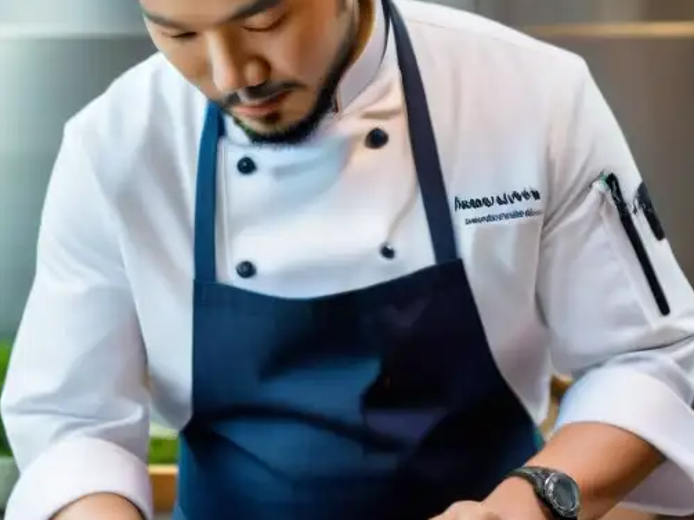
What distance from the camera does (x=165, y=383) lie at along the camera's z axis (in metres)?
2.09

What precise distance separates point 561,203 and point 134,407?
0.56 metres

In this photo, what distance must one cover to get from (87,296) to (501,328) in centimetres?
49

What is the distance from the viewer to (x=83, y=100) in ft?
11.5

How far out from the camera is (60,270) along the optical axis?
2.04 meters

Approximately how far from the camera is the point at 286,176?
203 cm

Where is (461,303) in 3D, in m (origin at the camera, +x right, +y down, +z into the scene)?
(0.14, 0.05, 2.04)

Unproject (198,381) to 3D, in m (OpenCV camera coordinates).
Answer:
(-0.18, 0.15, 2.06)

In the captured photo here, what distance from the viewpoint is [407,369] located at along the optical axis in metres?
2.03

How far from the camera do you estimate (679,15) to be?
3518 millimetres

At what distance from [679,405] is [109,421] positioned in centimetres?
66

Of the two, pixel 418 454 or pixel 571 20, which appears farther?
pixel 571 20

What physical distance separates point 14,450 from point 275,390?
31cm

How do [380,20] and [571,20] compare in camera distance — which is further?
[571,20]

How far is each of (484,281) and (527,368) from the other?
0.15 m

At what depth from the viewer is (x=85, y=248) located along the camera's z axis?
6.68ft

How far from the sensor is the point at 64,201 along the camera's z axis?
2.04 m

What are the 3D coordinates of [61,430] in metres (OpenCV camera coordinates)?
(-0.33, 0.20, 1.97)

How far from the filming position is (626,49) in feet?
11.4

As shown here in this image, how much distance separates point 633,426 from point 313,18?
22.8 inches
